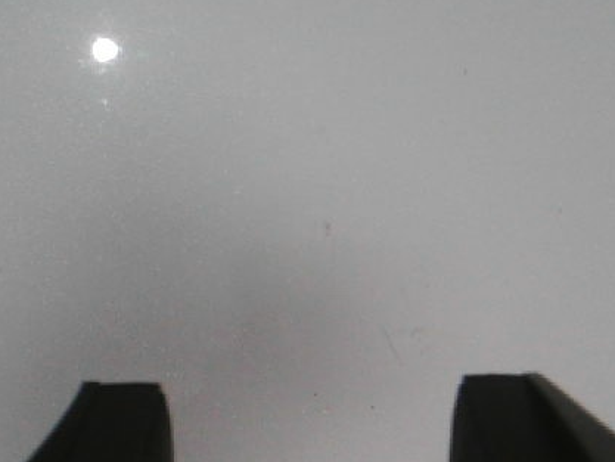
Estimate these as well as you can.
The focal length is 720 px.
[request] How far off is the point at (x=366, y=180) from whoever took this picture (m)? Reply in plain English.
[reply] Looks like 0.346 meters.
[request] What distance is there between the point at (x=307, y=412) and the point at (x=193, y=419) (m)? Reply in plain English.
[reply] The distance is about 0.049 meters.
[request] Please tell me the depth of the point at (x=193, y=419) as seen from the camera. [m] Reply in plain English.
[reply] About 0.312 meters.
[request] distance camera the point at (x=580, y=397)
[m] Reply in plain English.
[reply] Its depth is about 0.321 meters.
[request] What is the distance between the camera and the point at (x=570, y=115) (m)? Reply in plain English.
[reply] The depth is 0.360 meters.
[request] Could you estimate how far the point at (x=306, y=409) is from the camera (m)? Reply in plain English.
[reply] About 0.315 meters.
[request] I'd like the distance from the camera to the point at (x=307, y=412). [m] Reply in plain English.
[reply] About 0.315 meters from the camera.
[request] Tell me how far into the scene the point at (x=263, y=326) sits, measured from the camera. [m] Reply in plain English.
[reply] Its depth is about 0.325 meters.
